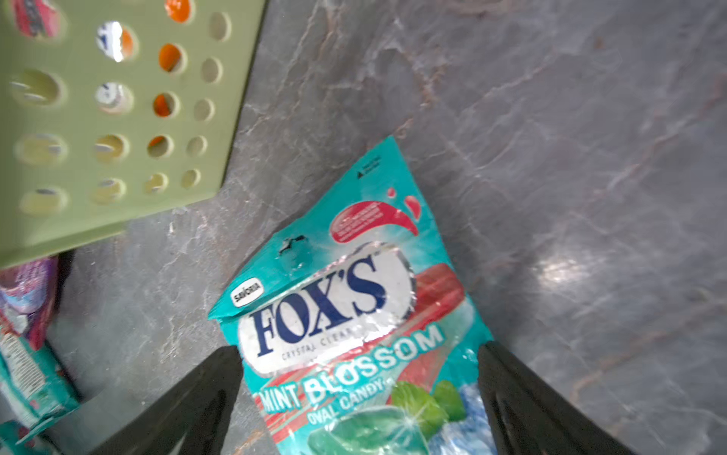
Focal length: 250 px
How far am I from the teal mint bag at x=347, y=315, measured at the fingertips? [meters] No need to be exact. Answer: 0.02 m
